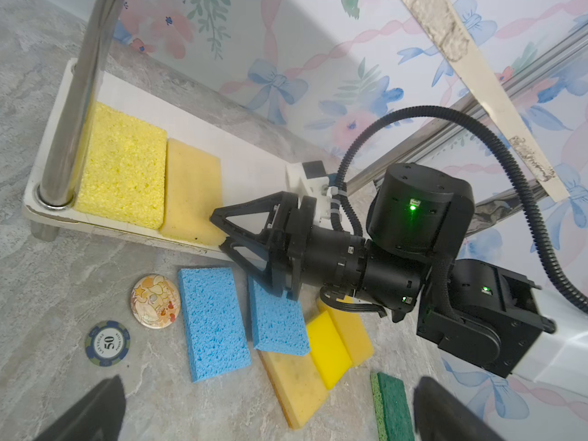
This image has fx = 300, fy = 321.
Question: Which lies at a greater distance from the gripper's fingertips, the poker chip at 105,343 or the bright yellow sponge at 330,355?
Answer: The bright yellow sponge.

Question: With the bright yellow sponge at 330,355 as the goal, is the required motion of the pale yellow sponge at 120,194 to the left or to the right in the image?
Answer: Right.

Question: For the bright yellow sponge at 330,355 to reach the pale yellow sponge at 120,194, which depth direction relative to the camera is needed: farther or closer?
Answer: Closer.

